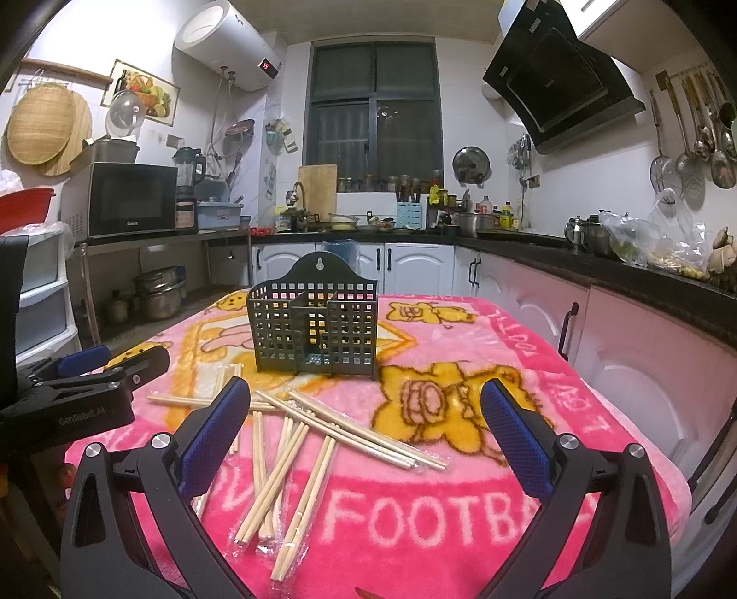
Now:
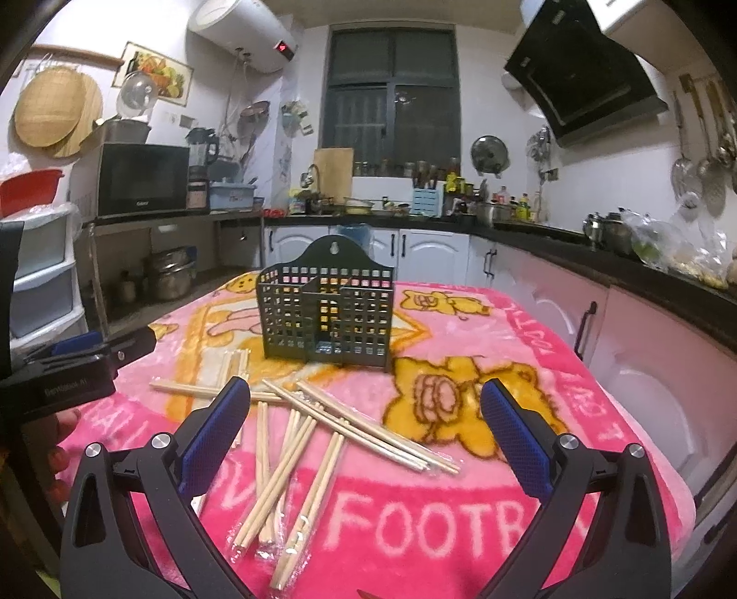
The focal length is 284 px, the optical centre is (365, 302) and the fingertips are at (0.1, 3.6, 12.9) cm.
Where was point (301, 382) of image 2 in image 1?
[292, 391]
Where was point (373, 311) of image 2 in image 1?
[358, 322]
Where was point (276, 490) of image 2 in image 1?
[274, 489]
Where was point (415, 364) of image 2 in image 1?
[401, 371]
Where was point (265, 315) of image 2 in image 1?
[256, 330]
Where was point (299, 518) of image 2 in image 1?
[296, 514]
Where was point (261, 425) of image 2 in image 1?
[257, 432]
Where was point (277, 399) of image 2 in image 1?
[271, 408]
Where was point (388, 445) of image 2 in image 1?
[377, 446]
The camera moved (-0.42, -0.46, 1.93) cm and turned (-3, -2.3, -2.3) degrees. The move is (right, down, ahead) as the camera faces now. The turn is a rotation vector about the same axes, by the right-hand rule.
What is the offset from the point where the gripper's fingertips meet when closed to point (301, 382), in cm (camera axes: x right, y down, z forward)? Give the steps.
In image 1: (292, 391)
Lens distortion: too large to triangulate
Depth ≈ 30.1 cm
Right of the camera ≈ -7.2 cm
Down from the camera ≈ 8.8 cm
Offset = (right, down, depth) − fingertips = (-7.2, 8.8, 30.1) − (0.1, 3.6, 12.9) = (-7.3, 5.2, 17.2) cm
Between the fingers? no
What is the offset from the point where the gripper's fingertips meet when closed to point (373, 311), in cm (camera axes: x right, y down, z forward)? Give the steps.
In image 1: (358, 322)
Lens distortion: small
Corrected for the turn = (358, 322) rotated by (3, 2.3, 2.3) degrees = (369, 307)
Parallax in x = 369 − 373 = -4 px, too small to triangulate
Depth ≈ 33.6 cm
Right of the camera = (x − centre x) × depth ÷ focal length = (373 − 365) × 33.6 ÷ 284 = 0.9 cm
Down from the camera = (y − centre y) × depth ÷ focal length = (311 − 302) × 33.6 ÷ 284 = 1.1 cm
Offset = (right, down, depth) − fingertips = (0.9, 1.1, 33.6) − (0.1, 3.6, 12.9) = (0.8, -2.5, 20.7) cm
Between the fingers? no
